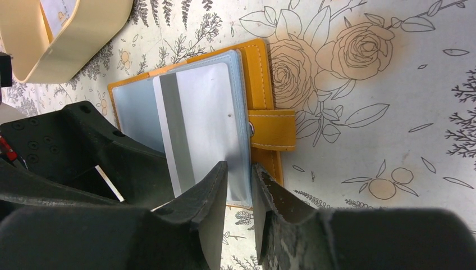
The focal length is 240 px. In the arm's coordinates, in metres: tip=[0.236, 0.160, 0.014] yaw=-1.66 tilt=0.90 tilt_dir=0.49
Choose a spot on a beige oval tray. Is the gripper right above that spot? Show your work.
Beige oval tray: at (46, 63)
Where the gripper would land: (239, 167)
Gap right in the image ≈ -0.189 m
Gap up in the image ≈ 0.073 m
Image right, in the arm's axes = (cos(yaw), sin(yaw)) = (cos(-1.66), sin(-1.66)) = (-0.089, -0.996)
Image up, in the arm's axes = (-sin(yaw), cos(yaw)) = (0.996, -0.089)
Move = gap right · image right + gap up · image up = -0.189 · (-0.089, -0.996) + 0.073 · (0.996, -0.089) = (0.090, 0.182) m
New position = tip + move = (0.236, 0.160) + (0.090, 0.182) = (0.326, 0.342) m
Length of the move = √(0.090² + 0.182²) = 0.203 m
Lined up (within 0.02 m)? 0.203 ≥ 0.02, so no
